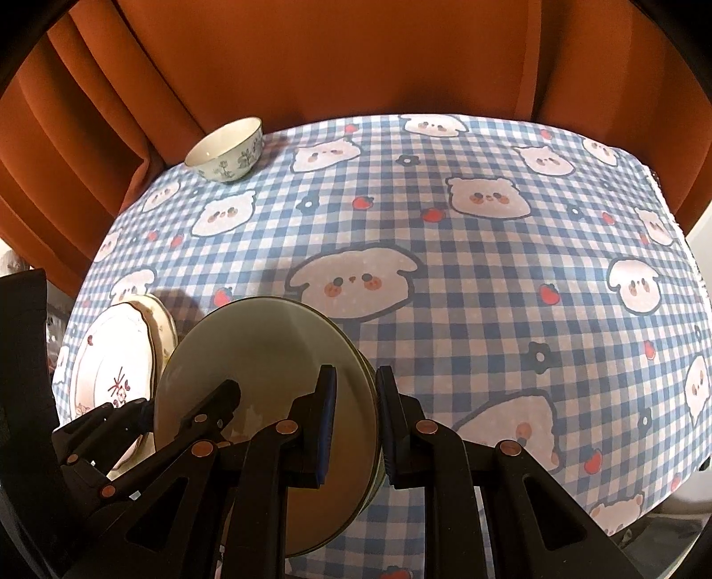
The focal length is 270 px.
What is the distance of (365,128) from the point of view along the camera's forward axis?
0.374m

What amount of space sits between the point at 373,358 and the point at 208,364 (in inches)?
4.92

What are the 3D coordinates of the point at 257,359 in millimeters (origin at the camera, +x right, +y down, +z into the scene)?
(-49, 27, 132)

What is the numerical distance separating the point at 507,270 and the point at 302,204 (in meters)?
0.236

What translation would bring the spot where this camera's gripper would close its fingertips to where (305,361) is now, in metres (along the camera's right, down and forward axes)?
(-0.023, -0.011, -0.006)

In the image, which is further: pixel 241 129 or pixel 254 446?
pixel 241 129

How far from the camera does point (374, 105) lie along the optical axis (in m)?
0.369

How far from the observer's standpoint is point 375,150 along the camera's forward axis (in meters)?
0.340

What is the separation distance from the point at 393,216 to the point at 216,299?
20.6cm

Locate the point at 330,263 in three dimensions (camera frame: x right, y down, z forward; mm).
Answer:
(-23, -40, 260)

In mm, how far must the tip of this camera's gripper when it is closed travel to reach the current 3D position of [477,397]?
113

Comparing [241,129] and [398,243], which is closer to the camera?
[398,243]

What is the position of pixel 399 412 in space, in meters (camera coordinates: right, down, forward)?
(0.014, 0.033, 0.081)

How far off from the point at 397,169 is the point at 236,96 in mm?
316

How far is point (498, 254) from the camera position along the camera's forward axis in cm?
23.7

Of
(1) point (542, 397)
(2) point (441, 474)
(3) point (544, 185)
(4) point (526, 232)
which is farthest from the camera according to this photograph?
(3) point (544, 185)

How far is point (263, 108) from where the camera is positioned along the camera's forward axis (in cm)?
36.7

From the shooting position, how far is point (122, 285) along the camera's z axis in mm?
311

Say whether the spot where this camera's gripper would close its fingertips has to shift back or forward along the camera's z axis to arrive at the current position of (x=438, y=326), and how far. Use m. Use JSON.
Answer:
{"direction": "forward", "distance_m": 0.086}

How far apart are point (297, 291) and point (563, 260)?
0.273 metres

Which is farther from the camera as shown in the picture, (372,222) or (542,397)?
(372,222)

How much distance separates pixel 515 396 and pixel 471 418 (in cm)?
4.1

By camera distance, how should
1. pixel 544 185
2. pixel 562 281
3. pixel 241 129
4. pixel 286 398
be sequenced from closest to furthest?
pixel 286 398
pixel 562 281
pixel 544 185
pixel 241 129

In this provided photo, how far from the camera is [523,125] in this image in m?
0.319

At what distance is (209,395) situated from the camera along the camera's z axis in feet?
0.406

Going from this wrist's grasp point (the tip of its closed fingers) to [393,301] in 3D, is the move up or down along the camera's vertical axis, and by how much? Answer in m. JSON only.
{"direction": "up", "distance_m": 0.040}

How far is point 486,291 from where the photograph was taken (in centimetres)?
22.2
